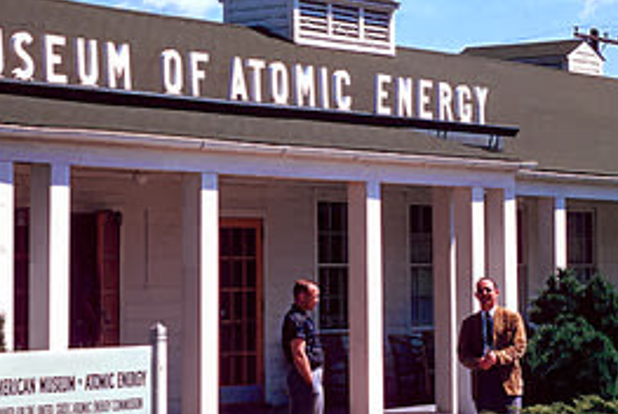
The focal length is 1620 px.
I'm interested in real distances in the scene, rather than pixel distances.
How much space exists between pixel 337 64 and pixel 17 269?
683cm

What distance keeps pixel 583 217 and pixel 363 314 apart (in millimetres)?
9833

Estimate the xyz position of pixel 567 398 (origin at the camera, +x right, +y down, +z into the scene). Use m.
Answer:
(2.21, 1.63, 13.86)

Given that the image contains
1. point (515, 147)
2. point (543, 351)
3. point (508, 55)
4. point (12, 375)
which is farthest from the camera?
point (508, 55)

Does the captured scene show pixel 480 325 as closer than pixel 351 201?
Yes

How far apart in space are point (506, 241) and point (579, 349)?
6.97 meters

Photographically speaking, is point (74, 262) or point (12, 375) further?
point (74, 262)

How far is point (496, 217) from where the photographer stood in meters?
20.7

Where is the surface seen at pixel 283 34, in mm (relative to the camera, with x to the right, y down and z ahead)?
(-398, -2658, 24947)

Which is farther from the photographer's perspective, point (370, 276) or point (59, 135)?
point (370, 276)

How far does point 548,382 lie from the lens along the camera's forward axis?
13.9m

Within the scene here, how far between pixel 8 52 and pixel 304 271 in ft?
19.6

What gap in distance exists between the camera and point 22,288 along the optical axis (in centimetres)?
1934

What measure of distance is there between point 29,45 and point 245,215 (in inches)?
168

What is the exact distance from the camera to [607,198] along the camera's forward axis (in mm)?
23838

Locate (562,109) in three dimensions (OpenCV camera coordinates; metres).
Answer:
(4.65, -1.78, 29.51)

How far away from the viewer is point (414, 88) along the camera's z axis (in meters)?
22.0

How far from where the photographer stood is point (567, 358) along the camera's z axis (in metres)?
13.8

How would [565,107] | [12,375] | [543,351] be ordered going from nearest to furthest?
[12,375] → [543,351] → [565,107]

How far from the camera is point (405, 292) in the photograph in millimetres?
24287

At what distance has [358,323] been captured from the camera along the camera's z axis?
62.1 feet

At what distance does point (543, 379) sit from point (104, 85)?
7.16 m

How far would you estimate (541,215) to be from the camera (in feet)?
77.0
